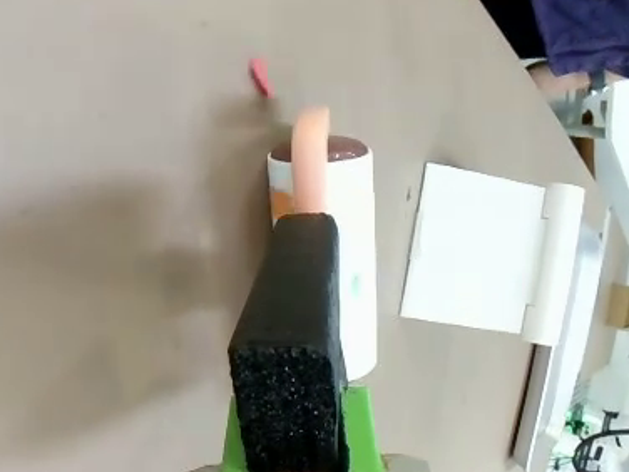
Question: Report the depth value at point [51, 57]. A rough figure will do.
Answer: ~168 millimeters

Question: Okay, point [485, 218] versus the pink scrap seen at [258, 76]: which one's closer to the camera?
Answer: the pink scrap seen at [258, 76]

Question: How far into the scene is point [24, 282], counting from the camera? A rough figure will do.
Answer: ~170 millimeters

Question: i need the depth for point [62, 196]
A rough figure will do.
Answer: ~179 millimeters

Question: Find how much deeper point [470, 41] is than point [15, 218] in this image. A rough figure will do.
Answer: ~264 millimeters

